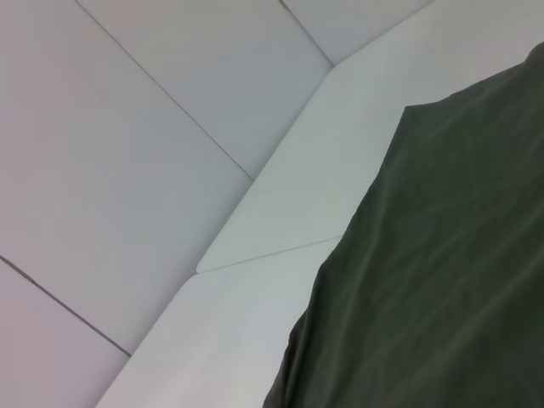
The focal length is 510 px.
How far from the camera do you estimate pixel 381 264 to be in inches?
17.97

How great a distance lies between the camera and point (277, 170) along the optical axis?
94.1 cm

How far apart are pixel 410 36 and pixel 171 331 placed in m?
0.658

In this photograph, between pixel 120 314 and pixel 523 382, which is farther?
pixel 120 314

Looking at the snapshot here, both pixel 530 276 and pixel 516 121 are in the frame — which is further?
pixel 516 121

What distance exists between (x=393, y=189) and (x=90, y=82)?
573 mm

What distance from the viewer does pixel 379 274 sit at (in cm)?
44.8

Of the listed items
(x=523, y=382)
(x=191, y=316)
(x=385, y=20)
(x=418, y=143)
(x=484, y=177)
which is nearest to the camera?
(x=523, y=382)

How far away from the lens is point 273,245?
692 millimetres

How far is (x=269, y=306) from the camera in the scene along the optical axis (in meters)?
0.571

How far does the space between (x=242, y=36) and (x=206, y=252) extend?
1.547 feet

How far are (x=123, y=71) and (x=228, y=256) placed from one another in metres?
0.382

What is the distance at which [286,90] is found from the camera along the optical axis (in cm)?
112.8

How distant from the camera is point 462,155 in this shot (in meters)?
0.494

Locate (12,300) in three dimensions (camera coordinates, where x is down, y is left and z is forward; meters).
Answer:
(0.133, 0.377, 0.741)

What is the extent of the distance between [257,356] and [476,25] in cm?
55.5

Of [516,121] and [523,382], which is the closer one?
[523,382]

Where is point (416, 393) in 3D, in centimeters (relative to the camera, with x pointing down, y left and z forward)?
(11.6, -8.7, 32.5)

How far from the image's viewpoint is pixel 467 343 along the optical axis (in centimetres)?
32.3

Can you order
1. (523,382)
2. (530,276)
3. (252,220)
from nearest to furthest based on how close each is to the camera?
(523,382) → (530,276) → (252,220)

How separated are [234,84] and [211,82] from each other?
5.3 cm

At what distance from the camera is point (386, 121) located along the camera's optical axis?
717mm

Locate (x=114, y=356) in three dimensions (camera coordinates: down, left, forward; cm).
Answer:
(23.4, 25.4, 81.1)
